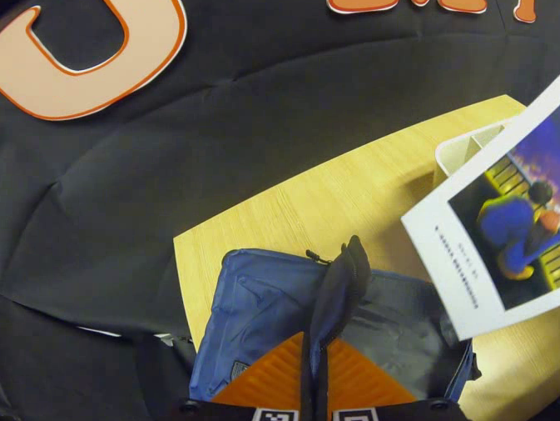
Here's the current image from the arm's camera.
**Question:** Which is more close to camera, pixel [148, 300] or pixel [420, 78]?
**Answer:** pixel [420, 78]

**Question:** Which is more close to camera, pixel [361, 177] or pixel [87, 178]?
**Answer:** pixel [87, 178]

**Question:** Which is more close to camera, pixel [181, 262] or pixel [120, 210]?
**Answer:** pixel [120, 210]

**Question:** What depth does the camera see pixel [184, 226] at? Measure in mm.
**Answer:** 629

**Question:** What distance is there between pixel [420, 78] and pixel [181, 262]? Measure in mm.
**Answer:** 701

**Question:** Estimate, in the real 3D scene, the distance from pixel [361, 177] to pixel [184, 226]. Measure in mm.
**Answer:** 443

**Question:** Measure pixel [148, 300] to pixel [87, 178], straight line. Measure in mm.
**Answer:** 412

